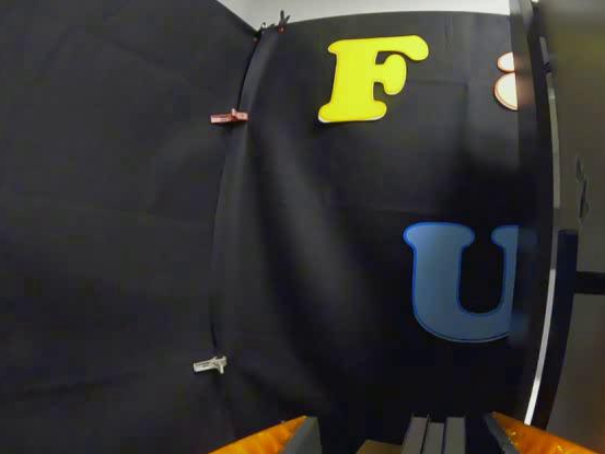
Prompt: Estimate the real-world distance between point (425, 244) and point (192, 214). Answer in millimetres. No need to be exact.
Response: Just about 547mm.

Prompt: What's the camera depth reading for point (302, 243), in millimetres? No need to be exact.
Response: Its depth is about 847mm.

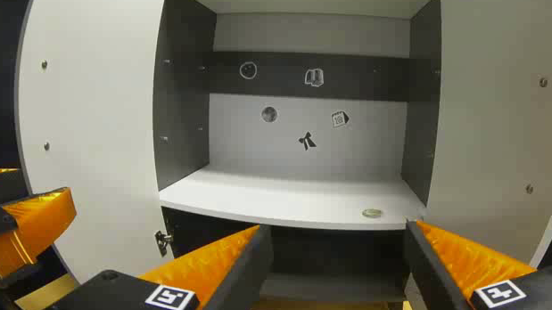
Prompt: Estimate the real-world distance between point (226, 89) and point (547, 101). Answer in millimetres. No need to be exact.
Response: Just about 677mm.

Prompt: What's the camera depth reading for point (507, 140), in millimetres? No need to be exact.
Response: Its depth is about 201mm.

